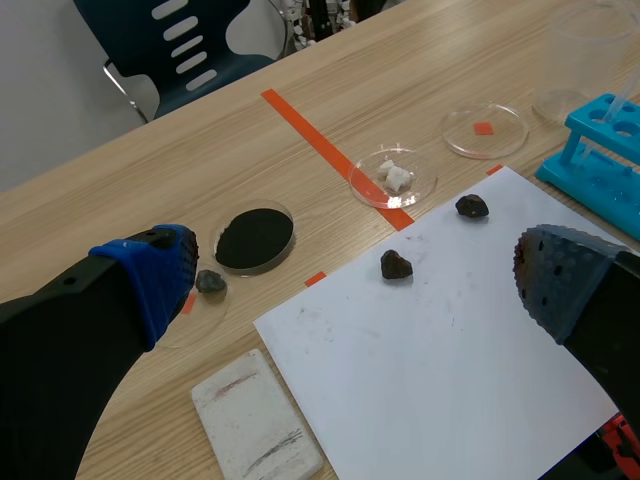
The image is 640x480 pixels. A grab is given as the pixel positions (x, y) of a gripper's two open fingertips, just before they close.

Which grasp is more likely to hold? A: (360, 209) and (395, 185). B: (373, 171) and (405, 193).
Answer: B

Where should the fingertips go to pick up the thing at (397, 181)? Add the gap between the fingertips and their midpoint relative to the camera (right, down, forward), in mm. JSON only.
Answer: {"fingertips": [[376, 190], [408, 167]], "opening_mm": 46, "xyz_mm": [73, -72, 414]}

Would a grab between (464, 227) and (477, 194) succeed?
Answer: Yes

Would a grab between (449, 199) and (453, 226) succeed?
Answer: No

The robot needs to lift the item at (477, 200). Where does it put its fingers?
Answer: [[469, 189], [478, 234]]

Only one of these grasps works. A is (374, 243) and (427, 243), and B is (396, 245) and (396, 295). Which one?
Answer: B

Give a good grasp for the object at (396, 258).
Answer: [[370, 270], [424, 268]]

